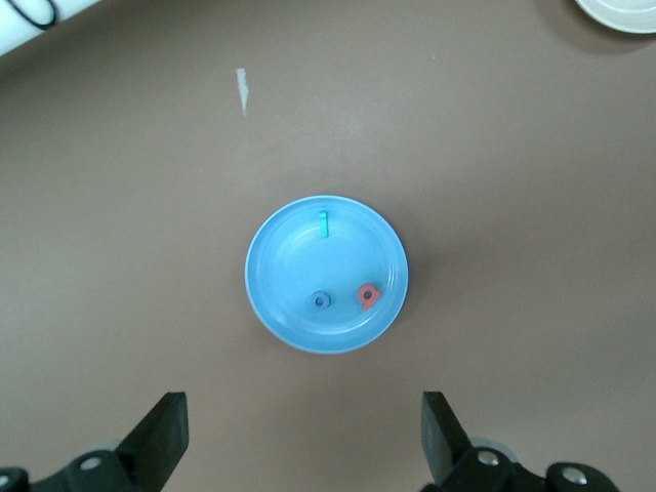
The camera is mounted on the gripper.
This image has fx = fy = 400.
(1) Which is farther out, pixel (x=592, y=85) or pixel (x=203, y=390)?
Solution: pixel (x=203, y=390)
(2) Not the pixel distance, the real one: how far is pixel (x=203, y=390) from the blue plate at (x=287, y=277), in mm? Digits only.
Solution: 203
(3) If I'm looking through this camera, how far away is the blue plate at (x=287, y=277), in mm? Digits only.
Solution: 502
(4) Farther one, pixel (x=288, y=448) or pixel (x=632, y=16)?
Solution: pixel (x=288, y=448)
